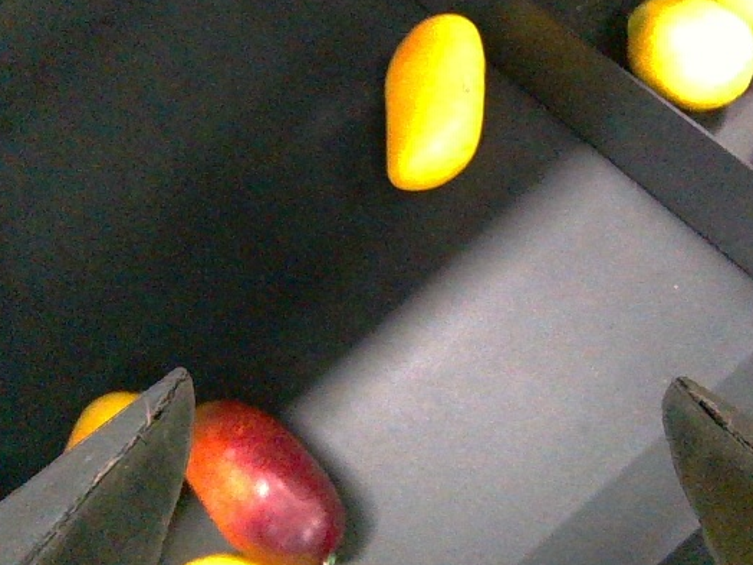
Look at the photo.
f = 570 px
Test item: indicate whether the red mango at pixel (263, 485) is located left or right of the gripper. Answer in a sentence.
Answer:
The red mango at pixel (263, 485) is positioned to the gripper's left.
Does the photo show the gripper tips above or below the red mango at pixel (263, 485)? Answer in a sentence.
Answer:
The gripper tips appear above the red mango at pixel (263, 485) in the photo.
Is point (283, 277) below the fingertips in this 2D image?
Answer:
No.
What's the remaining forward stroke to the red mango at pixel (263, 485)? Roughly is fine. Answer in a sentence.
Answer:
The axial distance from the jaws to the red mango at pixel (263, 485) is 12 centimeters.
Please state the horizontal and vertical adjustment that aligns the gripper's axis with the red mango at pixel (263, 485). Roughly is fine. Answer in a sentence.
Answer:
In the tool frame, pointing the fingers straight at the red mango at pixel (263, 485) calls for a shift of 7 centimeters left and 18 centimeters down.
